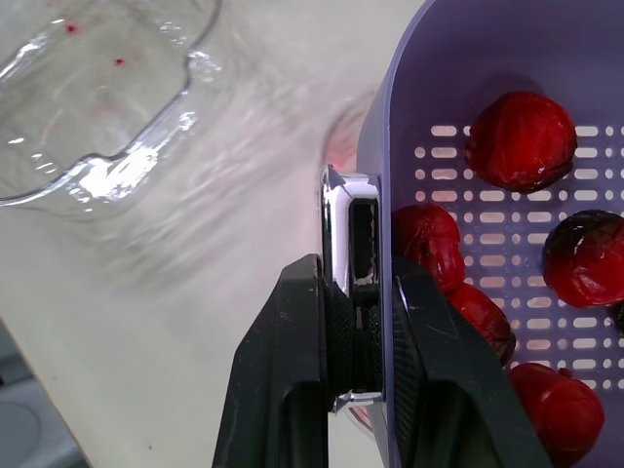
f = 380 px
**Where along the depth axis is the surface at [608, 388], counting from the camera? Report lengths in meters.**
roughly 0.144 meters

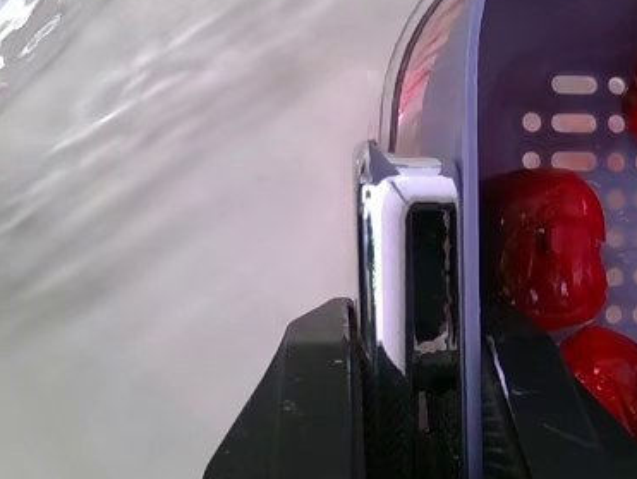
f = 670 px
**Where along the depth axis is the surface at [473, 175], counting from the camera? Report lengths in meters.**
roughly 0.073 meters

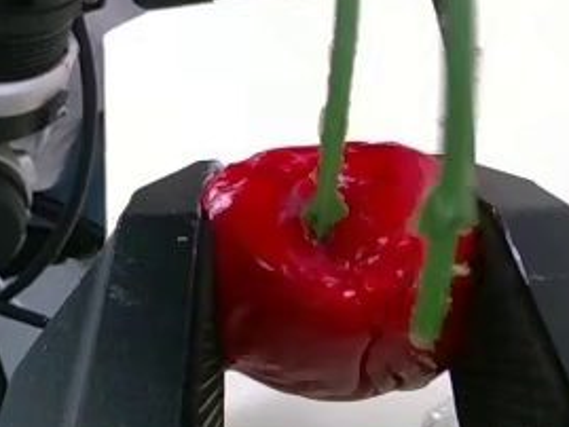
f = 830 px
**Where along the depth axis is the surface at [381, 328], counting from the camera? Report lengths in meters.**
roughly 0.075 meters

